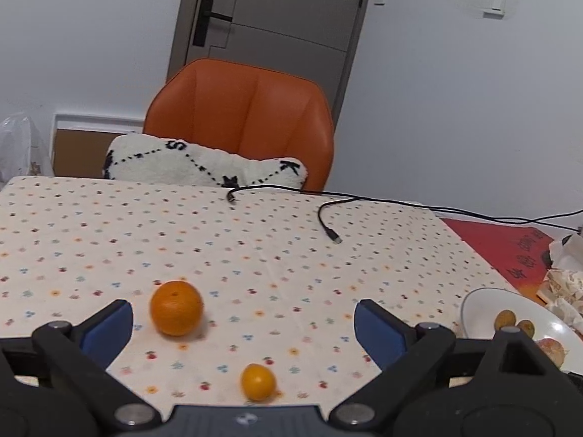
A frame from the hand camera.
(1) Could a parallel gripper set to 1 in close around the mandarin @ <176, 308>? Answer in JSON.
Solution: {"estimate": false}
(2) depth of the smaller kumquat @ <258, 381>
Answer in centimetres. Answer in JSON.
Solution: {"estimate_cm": 23.6}
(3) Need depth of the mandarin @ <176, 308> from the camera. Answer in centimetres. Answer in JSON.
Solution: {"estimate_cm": 26.7}
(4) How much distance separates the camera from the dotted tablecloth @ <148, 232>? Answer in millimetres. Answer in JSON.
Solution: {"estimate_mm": 411}
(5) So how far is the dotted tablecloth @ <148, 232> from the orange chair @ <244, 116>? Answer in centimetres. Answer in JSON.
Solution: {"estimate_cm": 63.4}
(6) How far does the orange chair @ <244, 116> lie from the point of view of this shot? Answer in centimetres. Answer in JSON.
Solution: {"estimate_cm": 97.0}
